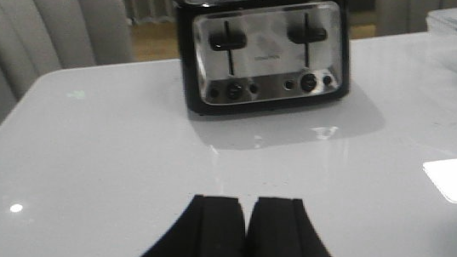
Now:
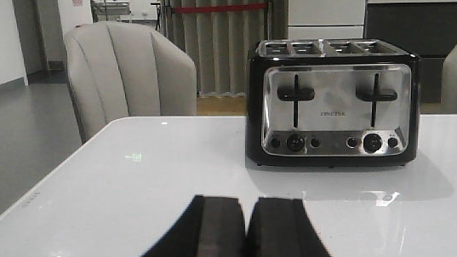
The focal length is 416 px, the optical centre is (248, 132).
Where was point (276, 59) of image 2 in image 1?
[203, 5]
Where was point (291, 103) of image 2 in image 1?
[224, 52]
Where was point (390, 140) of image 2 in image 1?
[324, 79]
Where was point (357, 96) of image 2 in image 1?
[289, 38]
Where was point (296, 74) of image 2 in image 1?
[226, 20]
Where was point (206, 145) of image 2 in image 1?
[144, 97]
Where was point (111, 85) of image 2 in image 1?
[33, 29]
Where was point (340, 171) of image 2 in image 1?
[280, 112]
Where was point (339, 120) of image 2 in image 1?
[274, 63]
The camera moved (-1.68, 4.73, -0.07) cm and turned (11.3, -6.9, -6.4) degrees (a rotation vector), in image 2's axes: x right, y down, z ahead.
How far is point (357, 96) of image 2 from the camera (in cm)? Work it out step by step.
In image 1: (289, 38)
Lens distortion: small
Without the rotation = (289, 38) rotated by (-11.3, 6.9, 6.4) degrees = (345, 128)
Parallax in y = 128 - 96 = 32 px
Pixels from centre = 128 - 132 = -4 px
Depth = (focal length * move down - pixels from centre * move ahead) / parallax = (416 * 4.73 - (-4) * (-0.07)) / 32 = (1967.68 - 0.28) / 32 = 1967.4 / 32 = 61.5 cm
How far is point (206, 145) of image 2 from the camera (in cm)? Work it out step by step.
In image 1: (144, 97)
Lens distortion: small
Without the rotation = (144, 97) rotated by (-11.3, 6.9, 6.4) degrees = (196, 171)
Parallax in y = 171 - 145 = 26 px
Pixels from centre = 171 - 132 = 39 px
Depth = (focal length * move down - pixels from centre * move ahead) / parallax = (416 * 4.73 - 39 * (-0.07)) / 26 = (1967.68 - (-2.73)) / 26 = 1970.41 / 26 = 75.8 cm
